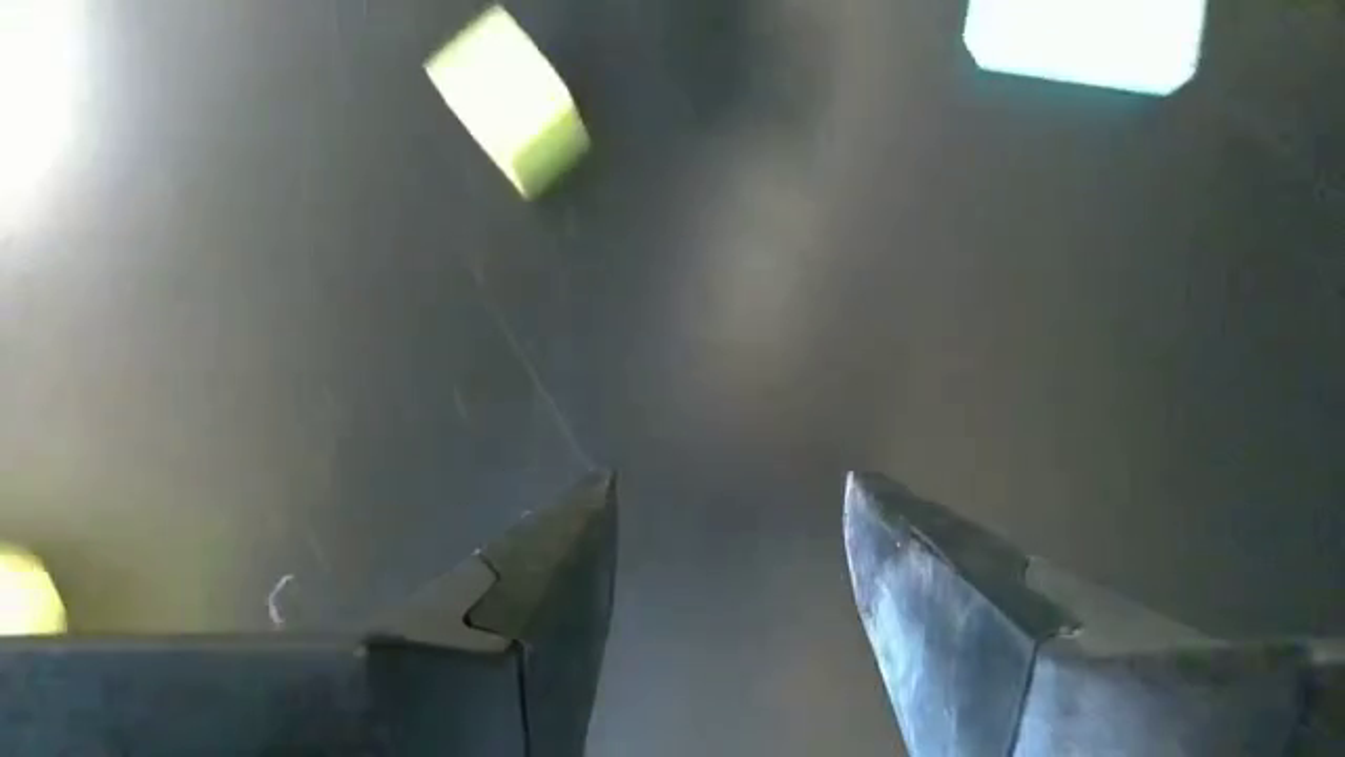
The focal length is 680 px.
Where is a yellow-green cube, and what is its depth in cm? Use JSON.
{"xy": [509, 99], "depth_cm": 19.8}
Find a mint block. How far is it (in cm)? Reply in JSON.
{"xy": [1085, 43], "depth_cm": 21.1}
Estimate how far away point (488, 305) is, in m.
0.225
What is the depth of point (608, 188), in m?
0.226
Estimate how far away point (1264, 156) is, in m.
0.217
